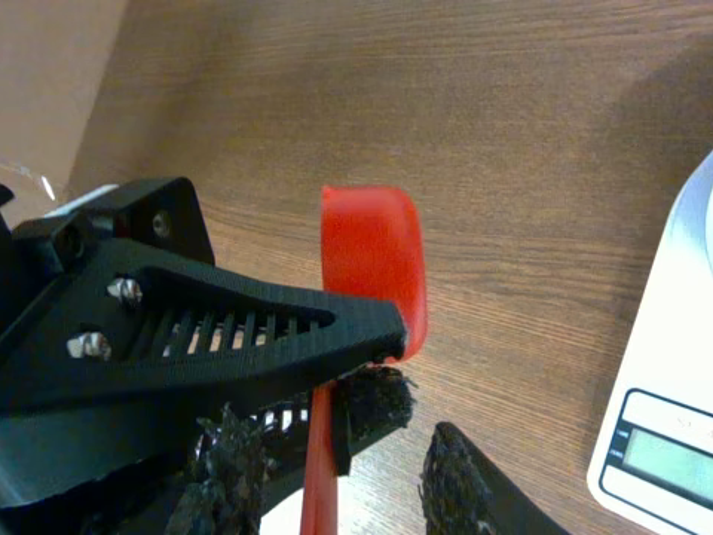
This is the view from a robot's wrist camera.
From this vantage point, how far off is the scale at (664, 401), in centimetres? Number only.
23.1
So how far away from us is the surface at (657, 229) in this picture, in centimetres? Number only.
26.8
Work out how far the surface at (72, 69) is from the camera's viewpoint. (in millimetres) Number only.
687
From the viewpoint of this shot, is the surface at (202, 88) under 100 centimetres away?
yes
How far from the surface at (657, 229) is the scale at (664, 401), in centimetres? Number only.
9.5
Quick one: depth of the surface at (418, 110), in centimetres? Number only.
37.8
